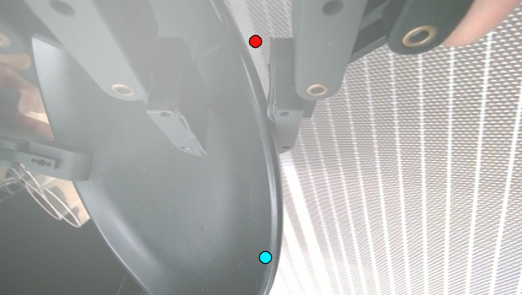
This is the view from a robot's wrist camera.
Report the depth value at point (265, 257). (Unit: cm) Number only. 10.3
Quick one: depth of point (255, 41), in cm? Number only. 17.0
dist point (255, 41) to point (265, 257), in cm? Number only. 13.0
